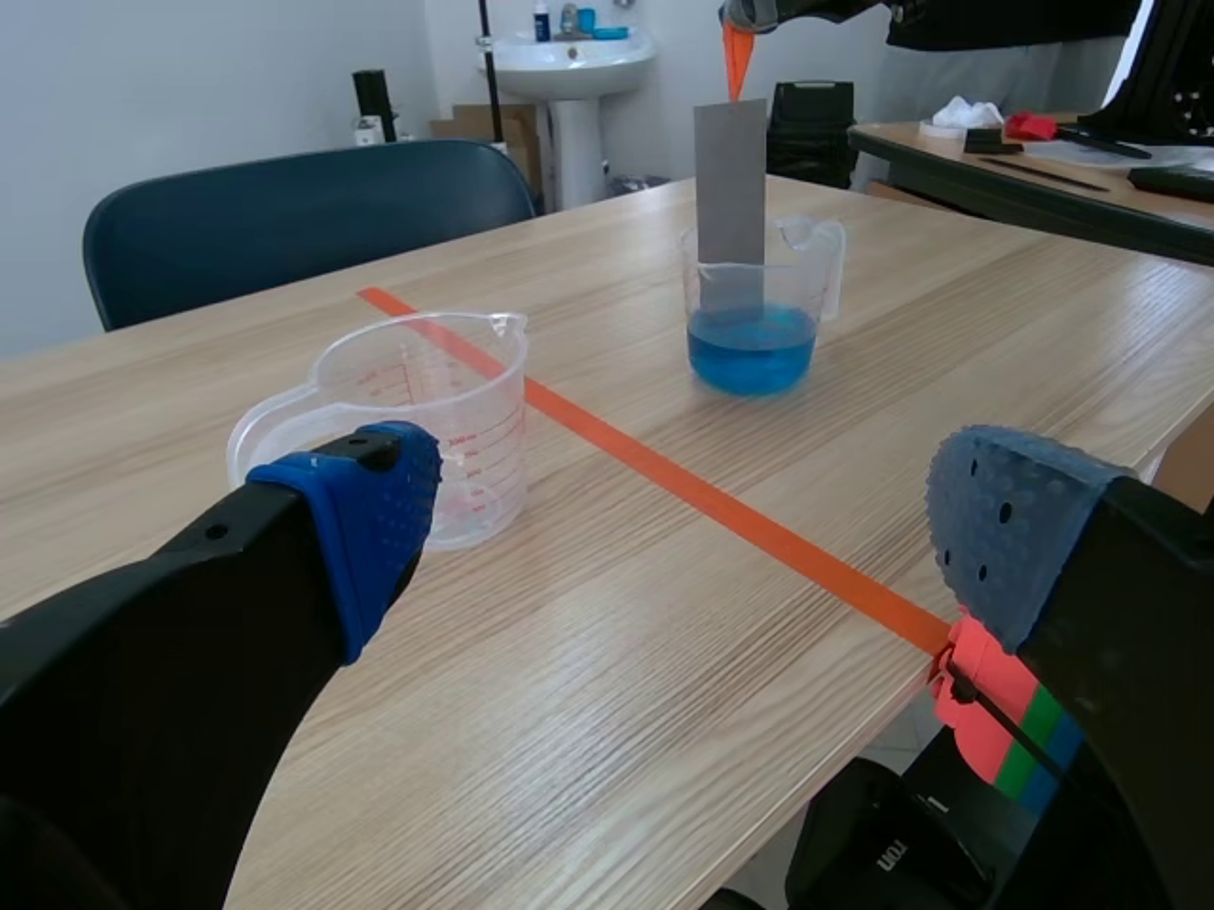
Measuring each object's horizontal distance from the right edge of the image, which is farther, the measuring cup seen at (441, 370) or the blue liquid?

the measuring cup

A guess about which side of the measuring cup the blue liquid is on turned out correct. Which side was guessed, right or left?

right

